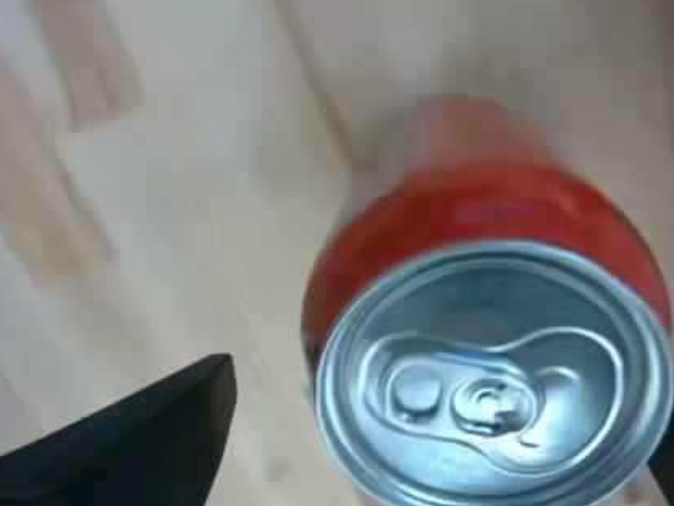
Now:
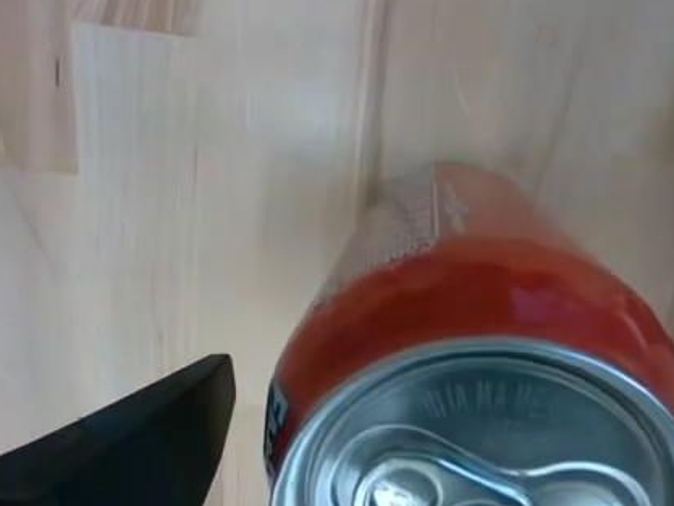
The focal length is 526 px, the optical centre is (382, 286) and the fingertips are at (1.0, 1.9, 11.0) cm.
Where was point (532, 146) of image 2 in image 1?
[466, 51]
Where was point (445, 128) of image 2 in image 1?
[383, 72]
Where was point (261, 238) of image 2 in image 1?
[280, 237]
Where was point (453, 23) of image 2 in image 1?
out of view
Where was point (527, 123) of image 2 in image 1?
[452, 31]
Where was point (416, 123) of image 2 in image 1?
[357, 79]
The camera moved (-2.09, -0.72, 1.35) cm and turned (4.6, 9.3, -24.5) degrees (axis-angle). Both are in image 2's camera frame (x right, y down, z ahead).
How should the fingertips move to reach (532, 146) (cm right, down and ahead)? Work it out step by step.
In image 1: (466, 51)
Lens distortion: small
With the camera's turn undone = (466, 51) rotated by (-4.6, -9.3, 24.5) degrees = (457, 139)
Shift in x = 457 - 532 = -75 px
Pixels from centre = 457 - 382 = 75 px
Depth = (focal length * move right - pixels from centre * move ahead) / shift = (526 * (-2.09) - 75 * 1.35) / (-75) = (-1099.34 - 101.25) / (-75) = -1200.59 / (-75) = 16.0 cm
Right of the camera = (x - centre x) * depth / focal length = (532 - 382) * 16.0 / 526 = 4.6 cm
Down from the camera = (y - centre y) * depth / focal length = (146 - 286) * 16.0 / 526 = -4.3 cm
Offset = (right, down, depth) - fingertips = (4.6, -4.3, 16.0) - (1.0, 1.9, 11.0) = (3.6, -6.2, 5.0) cm
Between the fingers? no
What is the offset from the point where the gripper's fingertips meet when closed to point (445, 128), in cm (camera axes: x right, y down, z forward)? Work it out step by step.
In image 1: (383, 72)
Lens distortion: small
With the camera's turn undone = (383, 72) rotated by (-4.6, -9.3, 24.5) degrees = (379, 120)
Shift in x = 379 - 445 = -66 px
Pixels from centre = 379 - 382 = -3 px
Depth = (focal length * move right - pixels from centre * move ahead) / shift = (526 * (-2.09) - (-3) * 1.35) / (-66) = (-1099.34 - (-4.05)) / (-66) = -1095.29 / (-66) = 16.6 cm
Right of the camera = (x - centre x) * depth / focal length = (445 - 382) * 16.6 / 526 = 2.0 cm
Down from the camera = (y - centre y) * depth / focal length = (128 - 286) * 16.6 / 526 = -5.0 cm
Offset = (right, down, depth) - fingertips = (2.0, -5.0, 16.6) - (1.0, 1.9, 11.0) = (1.0, -6.9, 5.6) cm
Between the fingers? no
